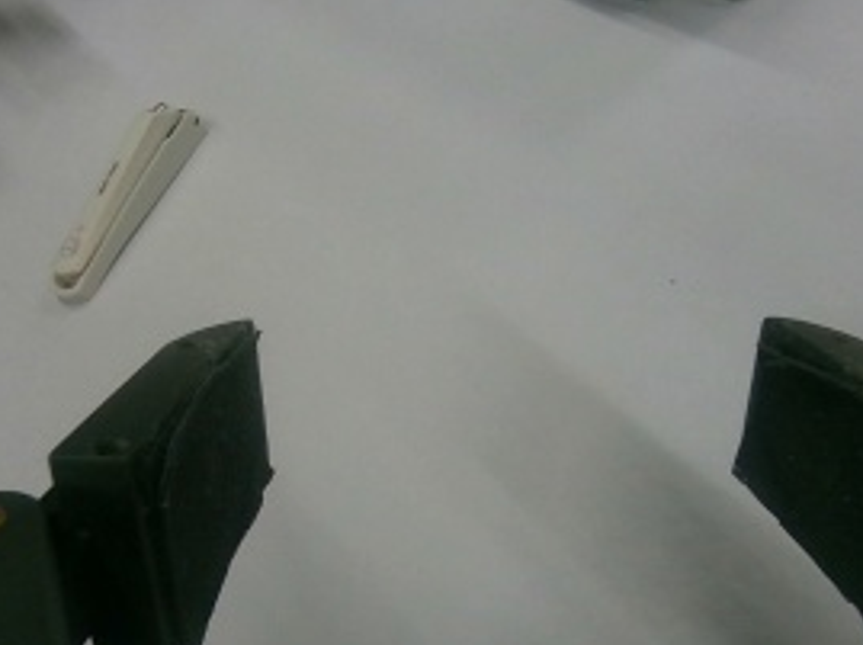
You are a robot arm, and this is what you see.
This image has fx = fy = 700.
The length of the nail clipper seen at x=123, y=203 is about 2.8 in.
